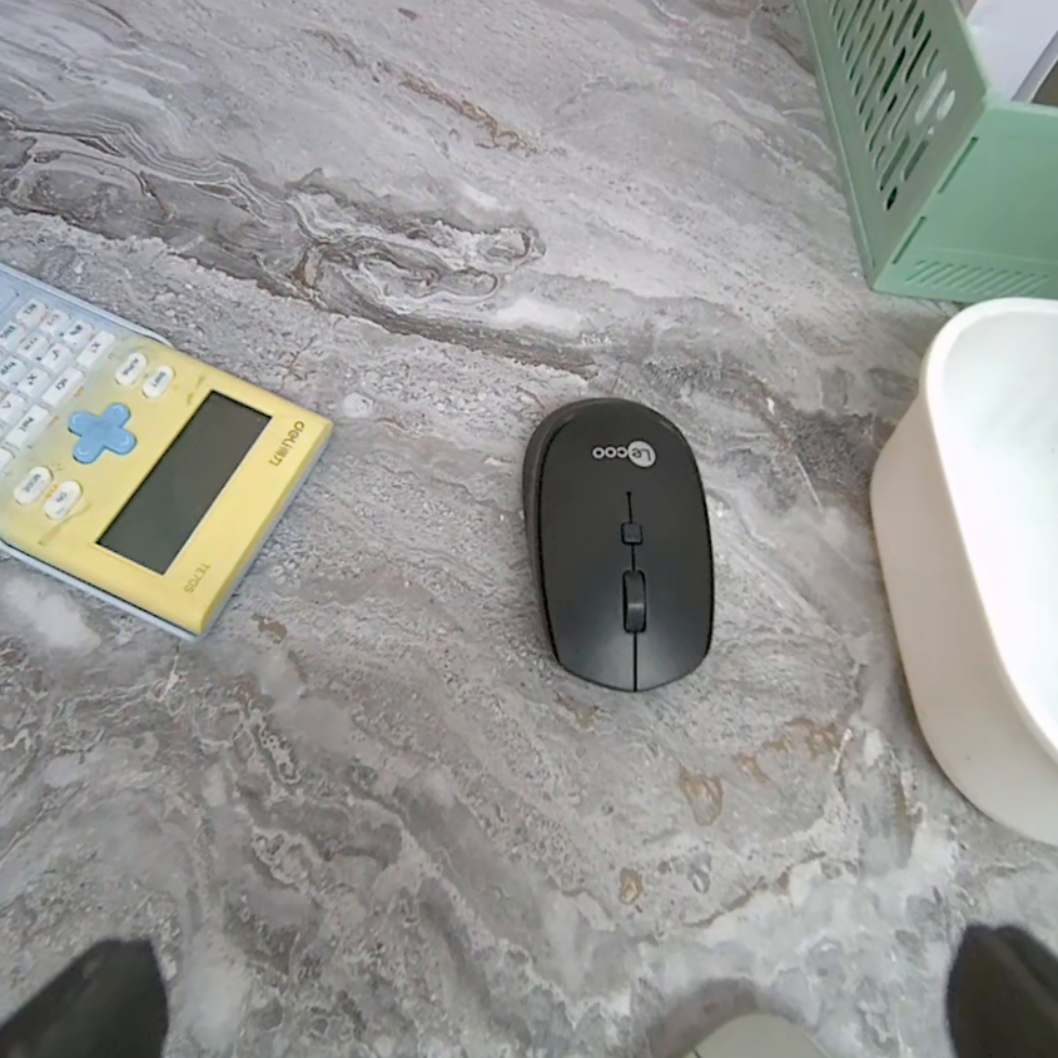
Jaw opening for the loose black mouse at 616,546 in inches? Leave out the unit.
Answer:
2
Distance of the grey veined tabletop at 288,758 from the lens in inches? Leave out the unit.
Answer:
9
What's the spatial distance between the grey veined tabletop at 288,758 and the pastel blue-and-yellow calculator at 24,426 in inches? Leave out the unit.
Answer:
5
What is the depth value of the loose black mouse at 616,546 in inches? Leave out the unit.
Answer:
10
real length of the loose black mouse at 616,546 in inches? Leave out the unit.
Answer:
4
